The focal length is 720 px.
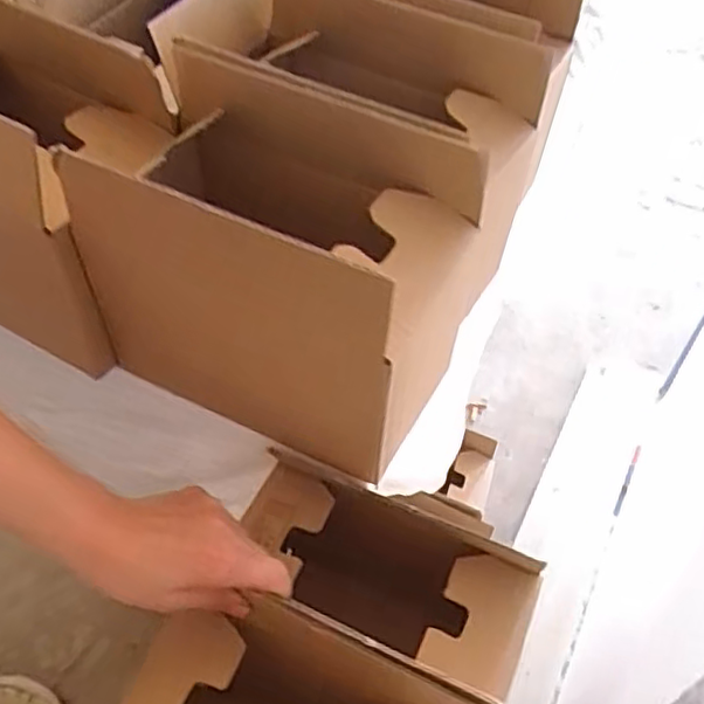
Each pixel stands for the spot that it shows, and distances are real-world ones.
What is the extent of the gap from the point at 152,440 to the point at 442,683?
0.34 meters

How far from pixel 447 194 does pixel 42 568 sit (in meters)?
1.08

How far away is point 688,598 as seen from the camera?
3.710 feet

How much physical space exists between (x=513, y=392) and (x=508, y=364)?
0.08 m

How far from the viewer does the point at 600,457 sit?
1330 mm

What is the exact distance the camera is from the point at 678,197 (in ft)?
6.12

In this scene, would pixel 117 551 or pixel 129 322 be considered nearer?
pixel 117 551

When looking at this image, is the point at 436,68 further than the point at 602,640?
No

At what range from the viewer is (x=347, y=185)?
1.659 feet

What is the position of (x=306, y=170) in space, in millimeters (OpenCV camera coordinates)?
(-32, -130, 517)

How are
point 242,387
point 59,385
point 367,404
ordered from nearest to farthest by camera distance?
1. point 367,404
2. point 242,387
3. point 59,385

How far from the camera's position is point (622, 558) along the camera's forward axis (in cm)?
119.1

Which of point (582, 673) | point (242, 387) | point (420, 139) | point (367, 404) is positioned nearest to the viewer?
point (420, 139)

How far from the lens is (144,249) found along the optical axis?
19.25 inches

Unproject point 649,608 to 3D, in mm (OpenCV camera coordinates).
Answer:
(465, 401, 1129)

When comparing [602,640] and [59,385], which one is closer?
[59,385]

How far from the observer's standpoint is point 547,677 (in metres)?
1.08

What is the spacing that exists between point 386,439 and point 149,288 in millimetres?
202

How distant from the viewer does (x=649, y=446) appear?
4.408 ft

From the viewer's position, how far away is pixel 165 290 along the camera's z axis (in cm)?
51.0

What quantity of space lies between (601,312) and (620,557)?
0.59 metres

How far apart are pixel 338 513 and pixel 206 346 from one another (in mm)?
175

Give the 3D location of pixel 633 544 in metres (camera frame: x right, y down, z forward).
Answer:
(0.469, 0.320, 1.204)
